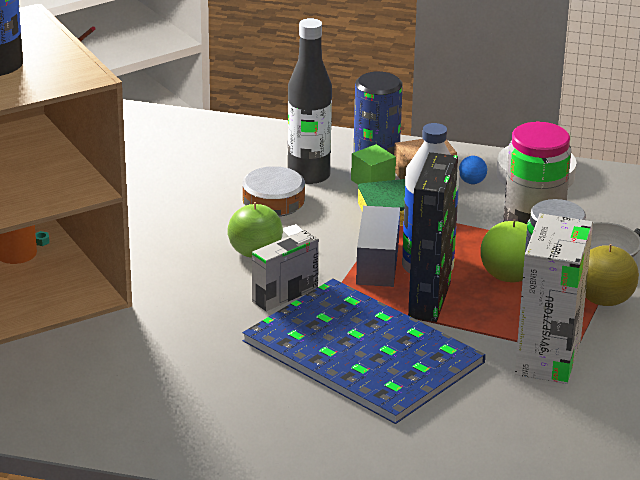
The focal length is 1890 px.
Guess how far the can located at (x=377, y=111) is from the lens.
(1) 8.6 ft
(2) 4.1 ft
1
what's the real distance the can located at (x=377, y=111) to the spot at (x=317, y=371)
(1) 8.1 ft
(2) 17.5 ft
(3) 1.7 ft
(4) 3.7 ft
3
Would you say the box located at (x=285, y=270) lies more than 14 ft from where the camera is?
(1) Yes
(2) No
2
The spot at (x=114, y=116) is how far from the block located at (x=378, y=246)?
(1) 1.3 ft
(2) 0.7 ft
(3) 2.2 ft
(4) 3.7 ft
1
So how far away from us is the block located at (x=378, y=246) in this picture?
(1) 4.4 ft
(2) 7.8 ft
2
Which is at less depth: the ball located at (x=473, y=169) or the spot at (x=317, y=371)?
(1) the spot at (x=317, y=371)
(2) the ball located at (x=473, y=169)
1
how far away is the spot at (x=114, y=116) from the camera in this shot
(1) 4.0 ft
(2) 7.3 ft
2
